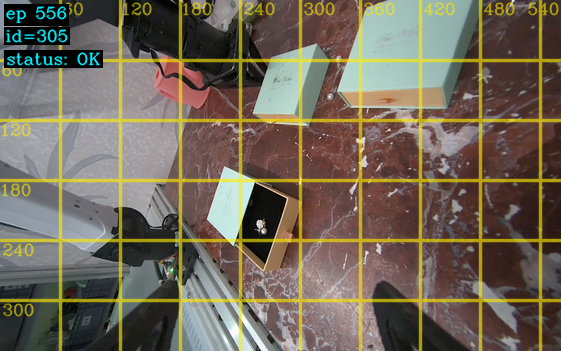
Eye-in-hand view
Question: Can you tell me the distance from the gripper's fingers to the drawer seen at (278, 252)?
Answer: Roughly 15.2 centimetres.

